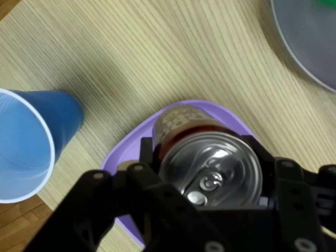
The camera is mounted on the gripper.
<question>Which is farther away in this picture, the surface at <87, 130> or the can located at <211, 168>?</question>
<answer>the surface at <87, 130></answer>
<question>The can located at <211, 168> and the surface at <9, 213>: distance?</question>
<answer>136.9 cm</answer>
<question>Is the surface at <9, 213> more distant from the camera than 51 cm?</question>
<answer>yes</answer>
